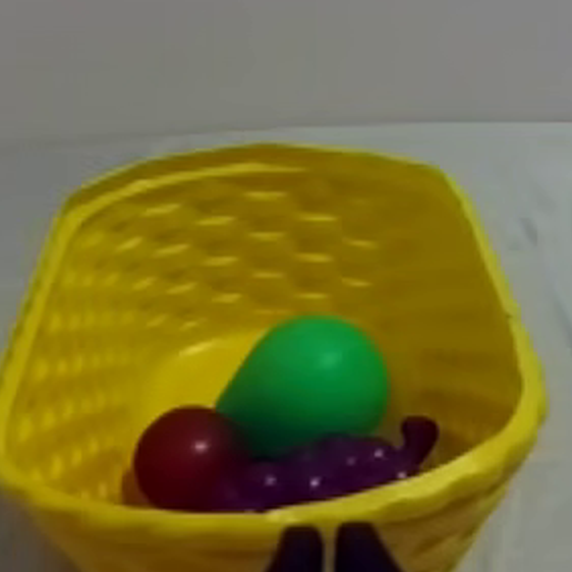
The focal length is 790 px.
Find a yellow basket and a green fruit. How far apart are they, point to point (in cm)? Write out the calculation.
Yellow basket: pixel (220, 241), depth ≈ 40.6 cm
Green fruit: pixel (306, 391), depth ≈ 32.1 cm
Gap across the image ≈ 8.6 cm
Depth gap = 40.6 - 32.1 = 8.5 cm
Total distance = √(gap across the image² + depth gap²) = √(8.6² + 8.5²) = 12.1 cm
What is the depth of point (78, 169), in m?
0.621
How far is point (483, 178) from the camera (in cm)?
57.6
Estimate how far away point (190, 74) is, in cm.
62.7
